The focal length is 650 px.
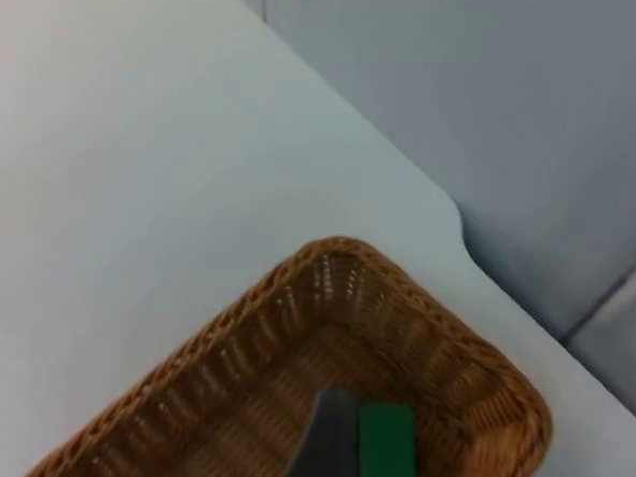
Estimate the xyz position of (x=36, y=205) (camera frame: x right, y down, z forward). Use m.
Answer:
(-0.224, -0.027, 0.524)

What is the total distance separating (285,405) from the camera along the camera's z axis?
1.439 ft

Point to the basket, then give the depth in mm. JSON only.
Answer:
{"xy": [245, 353], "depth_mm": 433}

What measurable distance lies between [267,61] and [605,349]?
37.7 cm

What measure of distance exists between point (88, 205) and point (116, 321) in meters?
0.107

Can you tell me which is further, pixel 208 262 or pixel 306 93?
pixel 306 93

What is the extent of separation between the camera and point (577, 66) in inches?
14.60

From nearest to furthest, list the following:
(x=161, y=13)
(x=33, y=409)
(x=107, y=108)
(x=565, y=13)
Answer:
(x=565, y=13) < (x=33, y=409) < (x=107, y=108) < (x=161, y=13)

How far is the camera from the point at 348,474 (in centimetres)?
8.3

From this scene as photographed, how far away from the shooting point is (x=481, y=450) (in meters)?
0.411

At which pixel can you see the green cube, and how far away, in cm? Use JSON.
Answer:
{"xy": [384, 448], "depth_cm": 37.7}

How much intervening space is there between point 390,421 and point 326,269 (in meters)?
0.112

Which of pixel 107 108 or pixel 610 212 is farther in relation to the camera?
pixel 107 108

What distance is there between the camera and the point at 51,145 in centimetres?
55.4

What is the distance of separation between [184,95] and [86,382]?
0.881 ft

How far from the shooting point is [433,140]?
0.518 m

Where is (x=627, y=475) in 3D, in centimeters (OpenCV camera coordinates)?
(20.3, 15.6, 43.4)

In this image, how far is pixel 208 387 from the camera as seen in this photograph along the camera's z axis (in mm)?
419

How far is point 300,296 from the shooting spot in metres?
0.446
